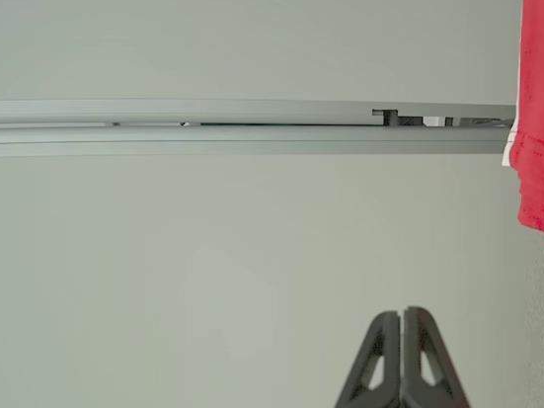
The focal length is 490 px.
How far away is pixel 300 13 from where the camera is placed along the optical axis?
25.23 inches

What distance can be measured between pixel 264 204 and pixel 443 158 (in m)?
0.257

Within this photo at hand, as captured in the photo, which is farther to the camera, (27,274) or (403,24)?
(27,274)

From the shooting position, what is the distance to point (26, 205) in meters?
0.760

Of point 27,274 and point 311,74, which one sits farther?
point 27,274

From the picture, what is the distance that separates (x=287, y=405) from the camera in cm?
81.2

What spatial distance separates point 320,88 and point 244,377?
1.535 ft

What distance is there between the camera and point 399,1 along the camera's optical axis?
0.622 meters

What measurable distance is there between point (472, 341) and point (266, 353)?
341 millimetres

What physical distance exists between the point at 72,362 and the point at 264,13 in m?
0.595

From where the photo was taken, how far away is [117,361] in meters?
0.819

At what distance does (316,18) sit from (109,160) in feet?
1.059

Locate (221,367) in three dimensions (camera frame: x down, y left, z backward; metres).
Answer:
(0.264, 0.083, -0.802)

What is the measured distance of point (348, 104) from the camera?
2.163 ft

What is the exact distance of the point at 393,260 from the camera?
70.6 cm

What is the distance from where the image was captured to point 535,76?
205 millimetres

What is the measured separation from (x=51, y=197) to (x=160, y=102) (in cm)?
20.3

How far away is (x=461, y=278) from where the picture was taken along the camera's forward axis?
0.716 meters

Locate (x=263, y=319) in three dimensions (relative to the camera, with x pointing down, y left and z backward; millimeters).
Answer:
(177, 15, -762)

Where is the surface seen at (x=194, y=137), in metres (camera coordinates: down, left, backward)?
(-0.082, 0.094, -0.695)

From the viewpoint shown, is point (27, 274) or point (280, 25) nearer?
point (280, 25)
